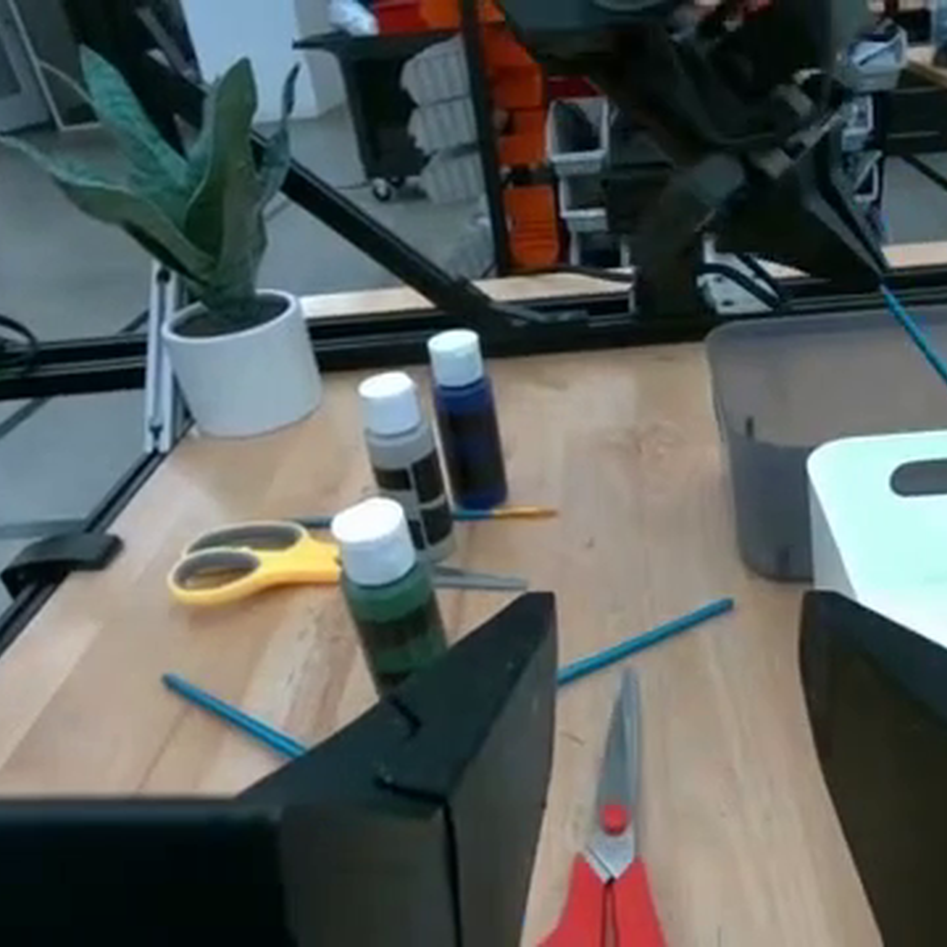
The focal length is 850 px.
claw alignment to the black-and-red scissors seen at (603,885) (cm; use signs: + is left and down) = (0.5, 17.3)
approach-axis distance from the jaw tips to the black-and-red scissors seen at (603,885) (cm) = 12.2
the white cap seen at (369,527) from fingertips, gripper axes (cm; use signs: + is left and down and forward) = (8.9, 7.0, 18.6)
